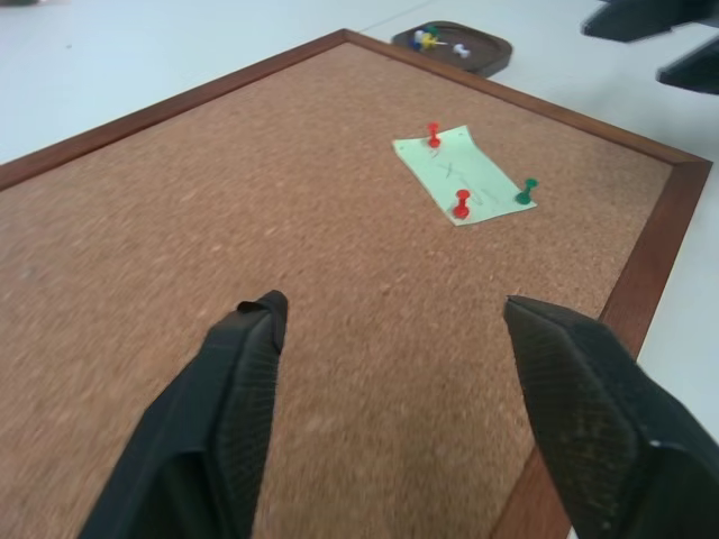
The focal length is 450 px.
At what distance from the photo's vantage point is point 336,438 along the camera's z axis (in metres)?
0.144

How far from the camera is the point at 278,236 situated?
20.6cm

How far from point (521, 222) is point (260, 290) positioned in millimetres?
134

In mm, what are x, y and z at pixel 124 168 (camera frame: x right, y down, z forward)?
(-126, -56, 235)

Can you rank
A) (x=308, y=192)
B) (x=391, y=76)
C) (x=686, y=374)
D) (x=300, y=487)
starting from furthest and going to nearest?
(x=391, y=76) → (x=308, y=192) → (x=686, y=374) → (x=300, y=487)

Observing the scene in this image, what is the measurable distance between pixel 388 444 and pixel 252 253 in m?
0.102

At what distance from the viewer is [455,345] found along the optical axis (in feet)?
0.562

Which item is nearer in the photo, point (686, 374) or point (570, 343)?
point (570, 343)

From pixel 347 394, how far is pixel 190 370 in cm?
9.0

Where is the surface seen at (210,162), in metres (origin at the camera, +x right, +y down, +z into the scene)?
(-0.082, -0.061, 0.243)

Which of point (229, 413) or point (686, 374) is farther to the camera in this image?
point (686, 374)

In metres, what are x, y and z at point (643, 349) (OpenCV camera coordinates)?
(0.117, 0.032, 0.180)

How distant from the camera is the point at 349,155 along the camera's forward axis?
25.5cm

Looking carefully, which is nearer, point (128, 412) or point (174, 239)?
point (128, 412)

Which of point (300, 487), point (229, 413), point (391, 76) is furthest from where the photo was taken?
point (391, 76)

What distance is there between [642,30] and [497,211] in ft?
0.464

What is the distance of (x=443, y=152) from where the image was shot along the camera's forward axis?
262 mm

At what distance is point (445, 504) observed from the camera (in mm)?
133

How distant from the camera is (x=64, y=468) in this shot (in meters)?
0.133

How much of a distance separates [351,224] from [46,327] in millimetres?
133

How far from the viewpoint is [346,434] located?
146 mm

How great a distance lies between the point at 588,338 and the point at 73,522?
143mm

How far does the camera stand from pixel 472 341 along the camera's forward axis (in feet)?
0.567
